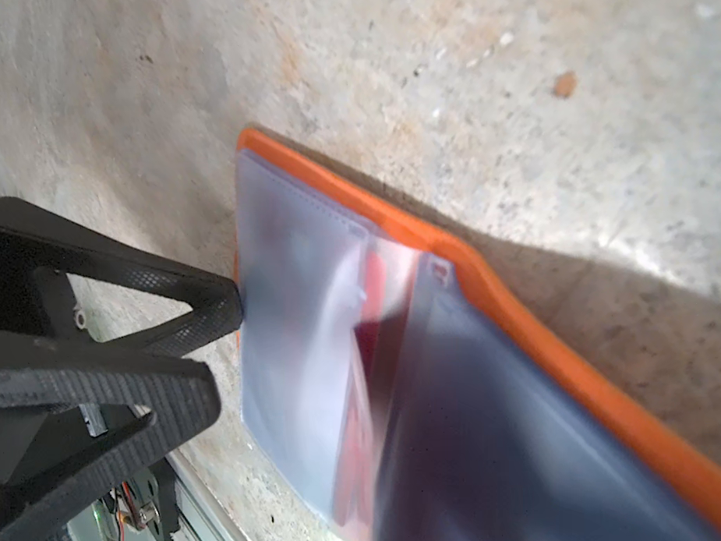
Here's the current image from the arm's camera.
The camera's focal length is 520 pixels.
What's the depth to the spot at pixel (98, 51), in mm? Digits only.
205

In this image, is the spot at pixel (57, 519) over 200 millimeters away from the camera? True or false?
False

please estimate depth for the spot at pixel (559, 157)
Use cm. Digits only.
8.4

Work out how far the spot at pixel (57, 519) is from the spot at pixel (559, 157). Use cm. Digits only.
13.1

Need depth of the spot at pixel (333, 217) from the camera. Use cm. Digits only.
12.2

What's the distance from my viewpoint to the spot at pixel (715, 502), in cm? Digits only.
7.7

